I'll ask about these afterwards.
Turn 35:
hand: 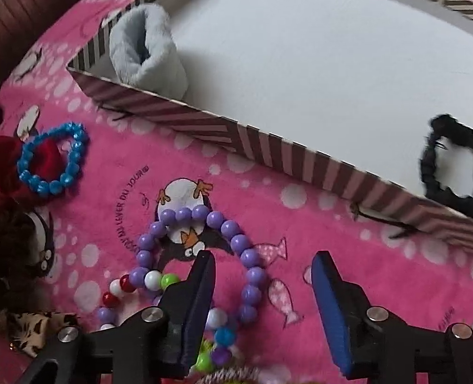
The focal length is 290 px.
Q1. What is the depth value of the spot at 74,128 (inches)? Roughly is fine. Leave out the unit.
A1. 7

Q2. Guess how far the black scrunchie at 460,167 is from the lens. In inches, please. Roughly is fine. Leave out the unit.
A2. 5

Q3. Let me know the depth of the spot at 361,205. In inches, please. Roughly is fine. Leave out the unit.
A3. 5

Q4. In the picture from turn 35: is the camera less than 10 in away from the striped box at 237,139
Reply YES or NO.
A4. YES.

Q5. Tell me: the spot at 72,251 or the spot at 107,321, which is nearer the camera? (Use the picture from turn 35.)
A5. spot at 107,321

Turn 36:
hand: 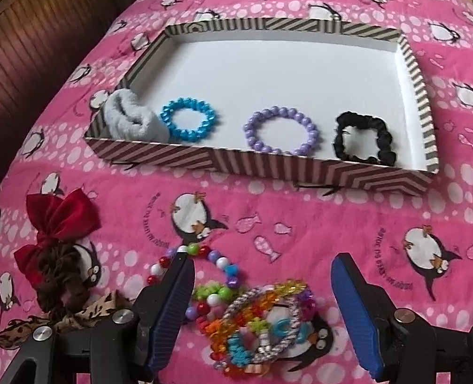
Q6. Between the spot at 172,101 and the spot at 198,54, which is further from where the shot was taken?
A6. spot at 198,54

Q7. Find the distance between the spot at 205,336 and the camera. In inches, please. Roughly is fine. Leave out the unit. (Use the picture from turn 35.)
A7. 5

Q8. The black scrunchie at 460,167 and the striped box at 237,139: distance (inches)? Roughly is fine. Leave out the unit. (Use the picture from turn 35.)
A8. 5

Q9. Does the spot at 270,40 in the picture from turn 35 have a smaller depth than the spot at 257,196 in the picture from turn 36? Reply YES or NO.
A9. YES.

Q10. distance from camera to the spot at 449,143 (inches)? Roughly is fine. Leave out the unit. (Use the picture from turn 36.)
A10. 9

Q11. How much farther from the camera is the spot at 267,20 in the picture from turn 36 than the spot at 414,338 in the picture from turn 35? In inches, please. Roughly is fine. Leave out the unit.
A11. 10

